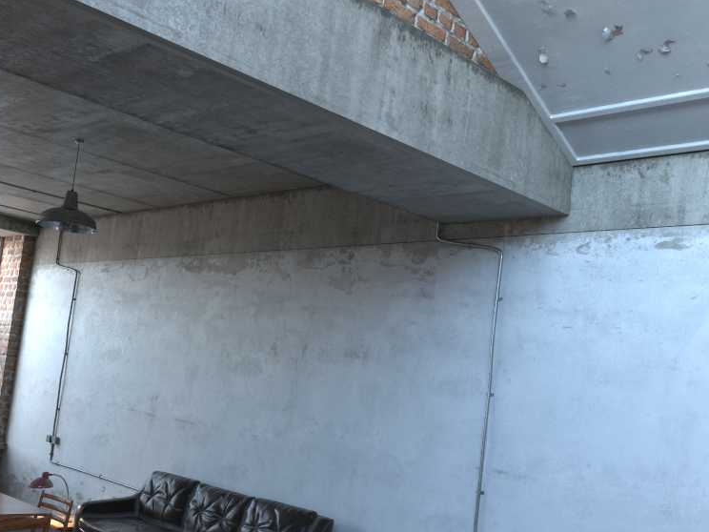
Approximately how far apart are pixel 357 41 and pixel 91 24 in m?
1.45

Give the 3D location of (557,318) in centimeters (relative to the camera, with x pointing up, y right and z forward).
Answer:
(-37, 139, 585)

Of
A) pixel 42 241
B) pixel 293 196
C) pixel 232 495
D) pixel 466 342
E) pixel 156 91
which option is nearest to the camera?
pixel 156 91

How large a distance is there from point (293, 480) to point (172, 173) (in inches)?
121

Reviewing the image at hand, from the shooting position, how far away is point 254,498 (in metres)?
7.28

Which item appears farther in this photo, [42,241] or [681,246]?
[42,241]

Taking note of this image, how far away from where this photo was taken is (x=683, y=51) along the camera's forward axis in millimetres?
4837

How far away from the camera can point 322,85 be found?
13.9ft

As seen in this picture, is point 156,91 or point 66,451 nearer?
point 156,91

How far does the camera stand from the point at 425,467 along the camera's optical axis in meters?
6.38

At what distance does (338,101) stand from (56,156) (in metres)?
4.40

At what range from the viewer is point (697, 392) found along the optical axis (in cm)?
511

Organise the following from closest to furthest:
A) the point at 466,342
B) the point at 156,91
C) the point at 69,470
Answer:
the point at 156,91, the point at 466,342, the point at 69,470

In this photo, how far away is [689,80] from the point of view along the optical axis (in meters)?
4.98

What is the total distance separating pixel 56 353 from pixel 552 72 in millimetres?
7758

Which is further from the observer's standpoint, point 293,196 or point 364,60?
point 293,196

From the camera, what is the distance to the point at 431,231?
22.2ft

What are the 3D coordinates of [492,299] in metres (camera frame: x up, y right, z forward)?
(-0.25, 1.01, 6.25)

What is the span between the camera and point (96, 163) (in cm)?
791

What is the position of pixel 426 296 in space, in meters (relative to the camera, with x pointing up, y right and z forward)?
(-0.25, 0.57, 6.69)

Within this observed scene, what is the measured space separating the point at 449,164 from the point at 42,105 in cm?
321

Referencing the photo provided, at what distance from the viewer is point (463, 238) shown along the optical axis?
6.55 meters

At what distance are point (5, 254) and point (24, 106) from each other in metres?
6.28
